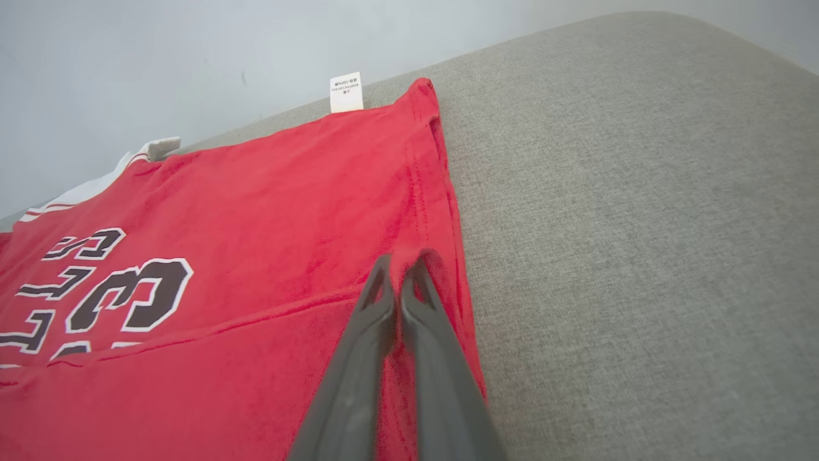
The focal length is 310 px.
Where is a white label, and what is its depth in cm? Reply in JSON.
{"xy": [345, 85], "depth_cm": 24.2}
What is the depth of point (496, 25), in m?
0.388
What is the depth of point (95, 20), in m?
0.346
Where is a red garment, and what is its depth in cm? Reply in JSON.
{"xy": [240, 232], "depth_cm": 18.2}
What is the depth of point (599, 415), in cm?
9.7
